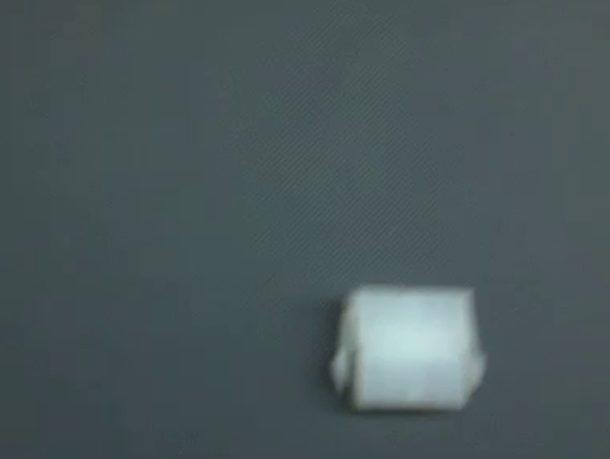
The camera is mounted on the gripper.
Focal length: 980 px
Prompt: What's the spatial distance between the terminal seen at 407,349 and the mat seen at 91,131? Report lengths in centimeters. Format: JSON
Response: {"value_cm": 8.3}

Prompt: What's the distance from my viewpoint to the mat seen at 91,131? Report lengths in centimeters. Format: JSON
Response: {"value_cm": 21.3}

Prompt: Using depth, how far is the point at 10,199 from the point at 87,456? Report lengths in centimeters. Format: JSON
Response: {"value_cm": 5.6}

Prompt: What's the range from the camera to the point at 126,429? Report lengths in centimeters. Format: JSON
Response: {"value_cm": 20.5}

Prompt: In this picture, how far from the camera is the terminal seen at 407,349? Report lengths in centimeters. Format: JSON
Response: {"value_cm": 20.5}

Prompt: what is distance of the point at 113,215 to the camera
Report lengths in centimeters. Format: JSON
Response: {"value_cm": 21.1}

